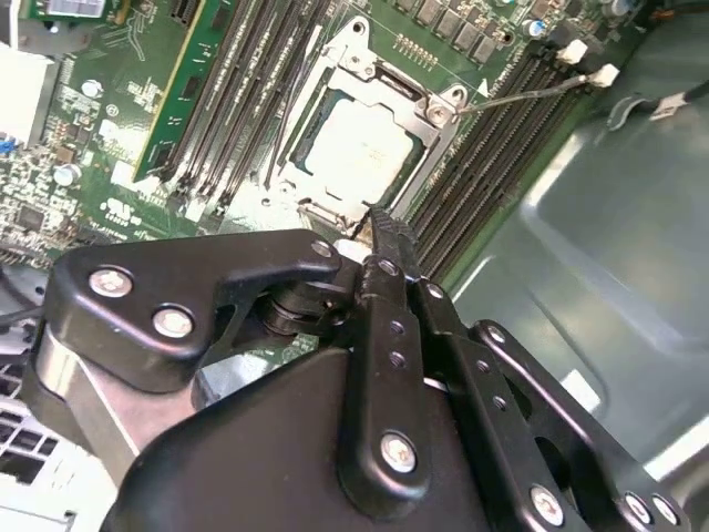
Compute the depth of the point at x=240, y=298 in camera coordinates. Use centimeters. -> approx. 9.1 cm
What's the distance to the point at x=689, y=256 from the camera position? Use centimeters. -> approx. 14.6 cm
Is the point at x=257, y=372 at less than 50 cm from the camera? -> yes
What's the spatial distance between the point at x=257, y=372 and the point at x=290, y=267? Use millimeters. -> approx. 220 mm
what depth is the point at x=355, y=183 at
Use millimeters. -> approx. 221 mm
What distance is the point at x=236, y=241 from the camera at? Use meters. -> approx. 0.097 m
